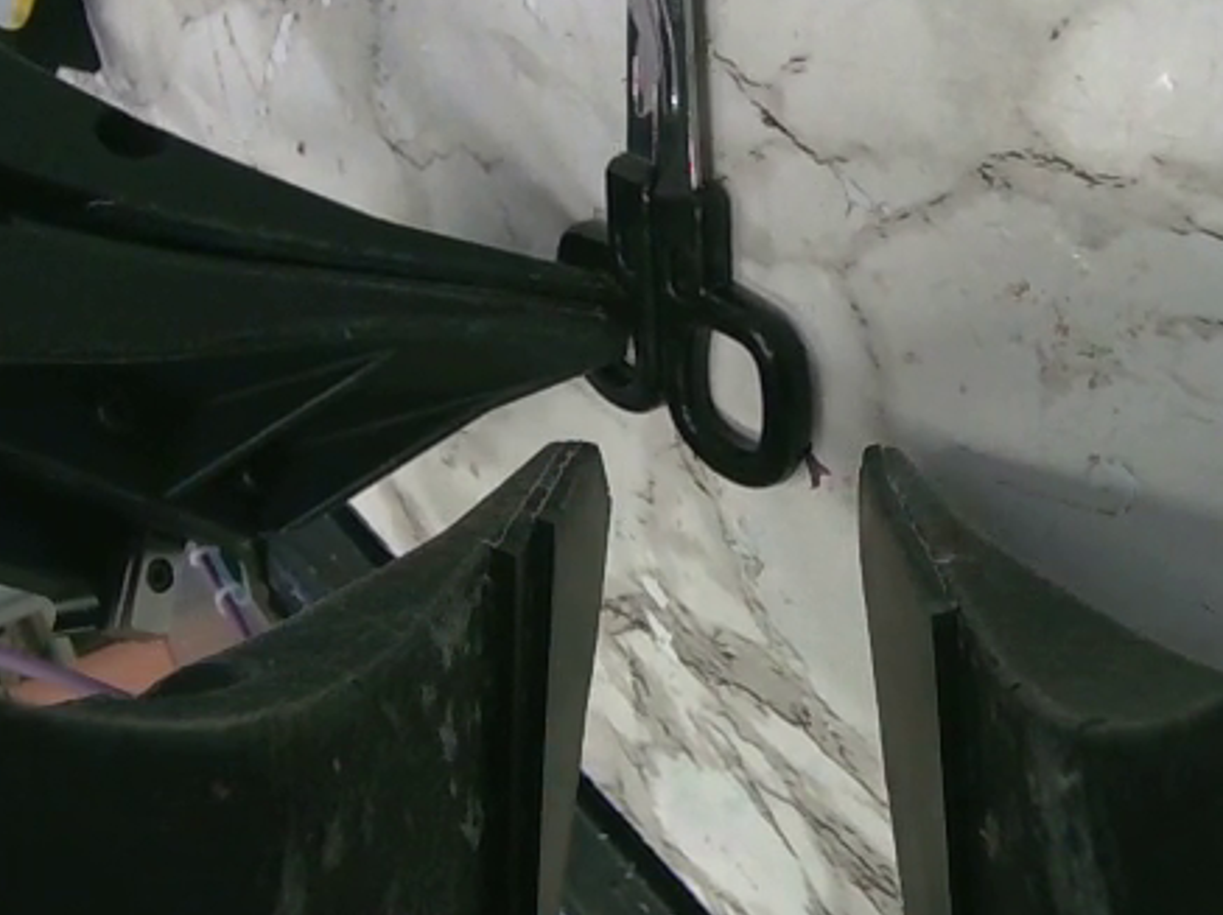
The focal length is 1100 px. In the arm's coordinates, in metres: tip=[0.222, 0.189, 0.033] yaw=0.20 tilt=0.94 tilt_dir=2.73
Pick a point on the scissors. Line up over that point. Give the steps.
Scissors: at (659, 242)
Where the gripper would land: (836, 422)
Gap right in the image: about -0.032 m
Gap up in the image: about 0.023 m
Image right, in the arm's axes = (cos(yaw), sin(yaw)) = (cos(0.20), sin(0.20)) = (0.980, 0.199)
Image up, in the arm's axes = (-sin(yaw), cos(yaw)) = (-0.199, 0.980)
Move = gap right * image right + gap up * image up = -0.032 * (0.980, 0.199) + 0.023 * (-0.199, 0.980) = (-0.036, 0.016) m
New position = tip + move = (0.222, 0.189) + (-0.036, 0.016) = (0.186, 0.205) m
Length of the move = sqrt((-0.036)^2 + 0.016^2) = 0.039 m
Lined up before moving (within 0.02 m)? 0.039 >= 0.02, so no
